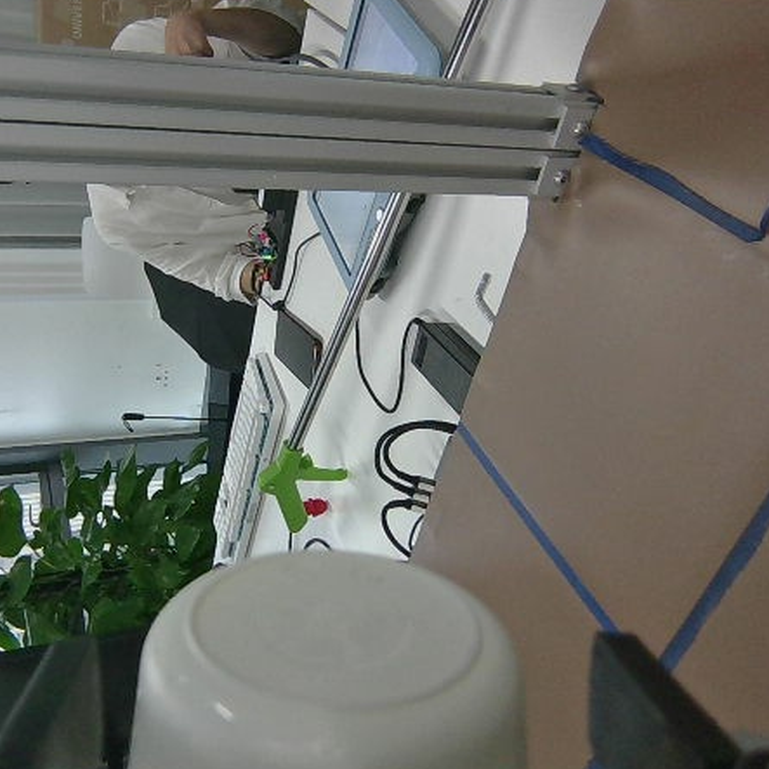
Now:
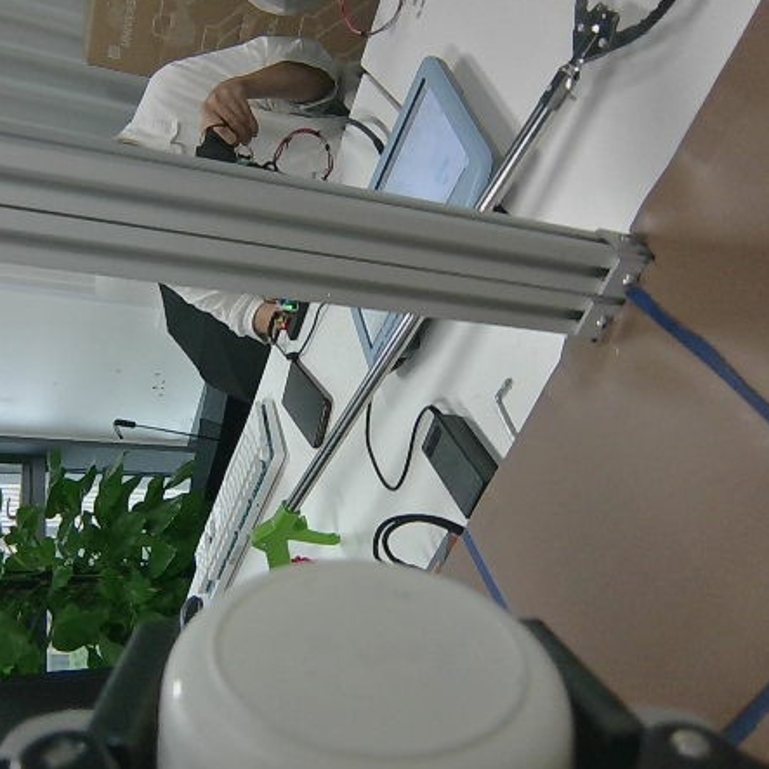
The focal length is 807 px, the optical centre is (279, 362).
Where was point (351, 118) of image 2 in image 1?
[302, 54]
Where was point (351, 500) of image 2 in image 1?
[353, 432]
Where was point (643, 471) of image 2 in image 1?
[619, 317]
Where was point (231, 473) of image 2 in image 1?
[236, 432]
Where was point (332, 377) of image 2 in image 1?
[318, 316]
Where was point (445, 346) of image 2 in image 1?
[421, 258]
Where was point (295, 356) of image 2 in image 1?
[281, 305]
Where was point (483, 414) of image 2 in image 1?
[466, 315]
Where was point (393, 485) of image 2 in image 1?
[390, 407]
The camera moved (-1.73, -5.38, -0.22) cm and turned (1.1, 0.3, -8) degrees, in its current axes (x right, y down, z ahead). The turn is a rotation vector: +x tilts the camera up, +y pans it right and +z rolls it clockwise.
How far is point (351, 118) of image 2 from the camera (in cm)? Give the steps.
Match in image 1: (302, 54)
Lens distortion: small
Corrected for the turn = (302, 54) rotated by (-1.1, -0.3, 8) degrees = (339, 77)
Parallax in y = 77 − 118 = -41 px
Pixels from centre = 77 − 362 = -285 px
Depth = (focal length × move down − pixels from centre × move ahead) ÷ parallax = (807 × (-5.38) − (-285) × (-0.22)) ÷ (-41) = (-4341.66 − 62.7) ÷ (-41) = -4404.36 ÷ (-41) = 107.4 cm
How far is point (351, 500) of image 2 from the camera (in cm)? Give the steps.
Match in image 1: (353, 432)
Lens distortion: small
Corrected for the turn = (353, 432) rotated by (-1.1, -0.3, 8) degrees = (337, 457)
Parallax in y = 457 − 500 = -43 px
Pixels from centre = 457 − 362 = 95 px
Depth = (focal length × move down − pixels from centre × move ahead) ÷ parallax = (807 × (-5.38) − 95 × (-0.22)) ÷ (-43) = (-4341.66 − (-20.9)) ÷ (-43) = -4320.76 ÷ (-43) = 100.5 cm
